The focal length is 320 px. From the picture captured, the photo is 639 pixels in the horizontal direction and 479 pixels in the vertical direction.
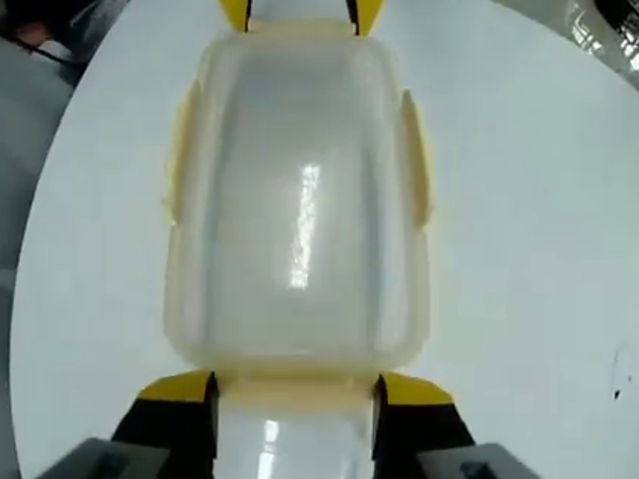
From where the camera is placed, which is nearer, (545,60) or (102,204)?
(102,204)

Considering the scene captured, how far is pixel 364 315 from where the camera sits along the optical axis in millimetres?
177

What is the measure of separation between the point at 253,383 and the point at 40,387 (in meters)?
0.20

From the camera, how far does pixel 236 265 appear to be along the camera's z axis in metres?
0.17

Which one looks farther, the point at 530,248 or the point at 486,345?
the point at 530,248

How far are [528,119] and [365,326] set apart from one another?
0.26m

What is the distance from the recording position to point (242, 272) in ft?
0.57

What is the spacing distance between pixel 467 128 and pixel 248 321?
8.94 inches

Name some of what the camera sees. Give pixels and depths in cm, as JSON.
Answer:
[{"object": "latch", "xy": [292, 393], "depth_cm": 11.3}]

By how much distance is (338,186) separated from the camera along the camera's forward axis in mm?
189

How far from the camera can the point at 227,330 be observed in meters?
0.17

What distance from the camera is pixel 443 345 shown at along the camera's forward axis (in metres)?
0.20

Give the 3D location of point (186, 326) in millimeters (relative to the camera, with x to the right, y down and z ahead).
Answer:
(-77, 52, 172)

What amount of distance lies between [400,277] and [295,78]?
0.472ft

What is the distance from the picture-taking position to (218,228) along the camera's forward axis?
17.9cm

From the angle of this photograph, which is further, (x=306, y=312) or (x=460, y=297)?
(x=460, y=297)

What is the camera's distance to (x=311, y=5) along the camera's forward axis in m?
0.26

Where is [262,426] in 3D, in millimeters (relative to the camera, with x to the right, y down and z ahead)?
(-33, 119, 175)
